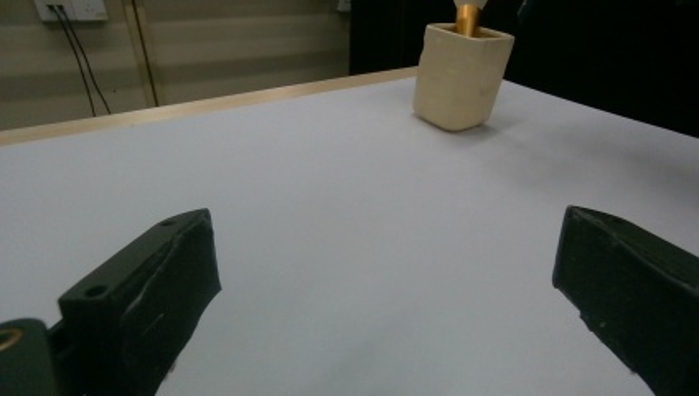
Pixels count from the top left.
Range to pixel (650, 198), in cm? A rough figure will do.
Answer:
34 cm
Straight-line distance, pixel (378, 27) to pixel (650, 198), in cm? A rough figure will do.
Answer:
126 cm
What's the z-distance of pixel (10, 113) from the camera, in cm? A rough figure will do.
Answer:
110 cm
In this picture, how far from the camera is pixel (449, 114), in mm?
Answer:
419 mm
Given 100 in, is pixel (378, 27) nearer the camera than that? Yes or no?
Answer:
yes
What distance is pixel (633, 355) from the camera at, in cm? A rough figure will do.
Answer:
7 cm
